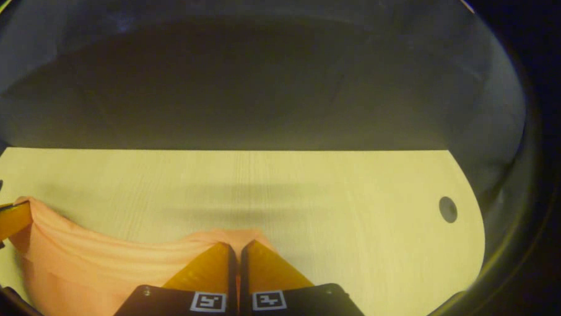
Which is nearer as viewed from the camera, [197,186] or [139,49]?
[139,49]

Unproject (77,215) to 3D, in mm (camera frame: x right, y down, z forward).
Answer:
(-288, 103, 164)

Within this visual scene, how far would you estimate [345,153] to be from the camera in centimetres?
32.6

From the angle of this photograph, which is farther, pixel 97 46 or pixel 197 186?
pixel 197 186

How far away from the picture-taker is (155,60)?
14.5cm

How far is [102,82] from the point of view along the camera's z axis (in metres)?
0.143

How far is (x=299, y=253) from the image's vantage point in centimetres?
20.3

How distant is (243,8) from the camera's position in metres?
0.123

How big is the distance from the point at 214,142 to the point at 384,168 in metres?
0.285

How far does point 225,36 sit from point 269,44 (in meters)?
0.041

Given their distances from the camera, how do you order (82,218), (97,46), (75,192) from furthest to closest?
(75,192) → (82,218) → (97,46)

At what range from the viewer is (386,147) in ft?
1.091

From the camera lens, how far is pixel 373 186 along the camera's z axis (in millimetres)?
287

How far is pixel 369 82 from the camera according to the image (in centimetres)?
20.1

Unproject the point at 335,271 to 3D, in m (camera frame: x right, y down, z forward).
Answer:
(0.072, 0.145, 0.189)

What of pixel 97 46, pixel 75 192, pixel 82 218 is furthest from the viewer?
pixel 75 192

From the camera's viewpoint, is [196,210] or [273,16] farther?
[196,210]

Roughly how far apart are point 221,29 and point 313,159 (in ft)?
0.783

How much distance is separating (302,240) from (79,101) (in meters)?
0.355

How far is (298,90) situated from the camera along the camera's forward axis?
203mm

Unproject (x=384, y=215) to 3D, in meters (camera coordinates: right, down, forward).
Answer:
(0.154, 0.091, 0.249)

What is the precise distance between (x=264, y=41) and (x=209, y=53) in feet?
0.174

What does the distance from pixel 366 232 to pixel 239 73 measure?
260mm
